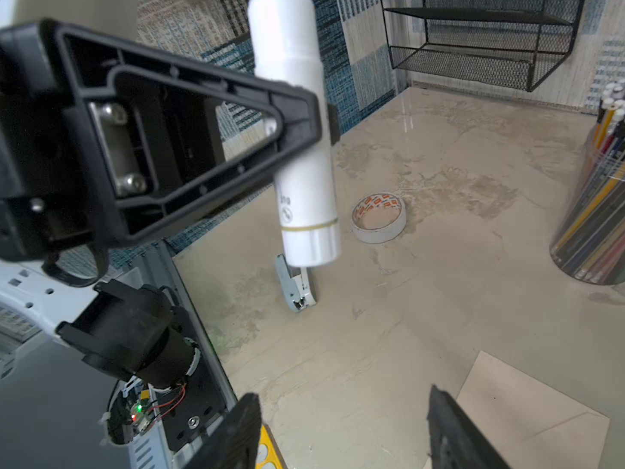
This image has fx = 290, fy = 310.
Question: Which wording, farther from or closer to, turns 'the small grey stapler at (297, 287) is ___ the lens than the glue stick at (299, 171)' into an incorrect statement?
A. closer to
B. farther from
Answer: A

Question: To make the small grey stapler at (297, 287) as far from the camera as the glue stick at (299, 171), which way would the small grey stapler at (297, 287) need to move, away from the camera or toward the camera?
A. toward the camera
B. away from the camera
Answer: A

